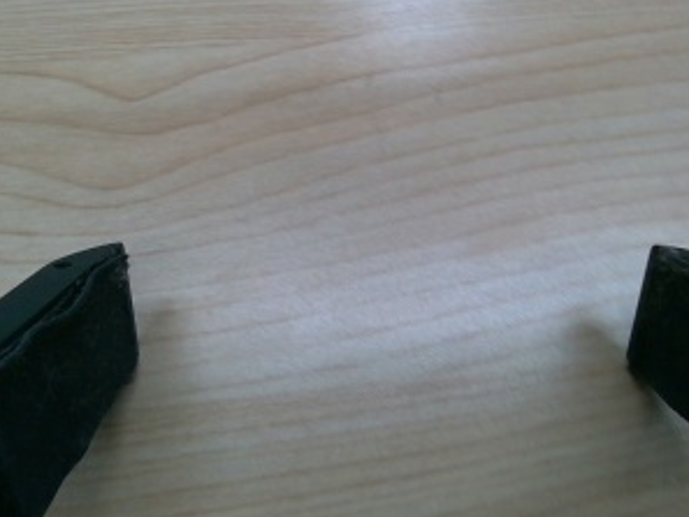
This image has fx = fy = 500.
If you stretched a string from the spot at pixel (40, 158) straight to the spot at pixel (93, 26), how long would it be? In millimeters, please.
41 millimeters or so.
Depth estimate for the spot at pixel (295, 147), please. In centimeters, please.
Estimated at 11 centimeters.
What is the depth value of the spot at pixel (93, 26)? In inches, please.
5 inches from the camera.
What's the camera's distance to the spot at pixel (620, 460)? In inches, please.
I'd estimate 4 inches.
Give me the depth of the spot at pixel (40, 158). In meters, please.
The depth is 0.11 meters.
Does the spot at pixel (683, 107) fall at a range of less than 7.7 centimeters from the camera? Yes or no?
No
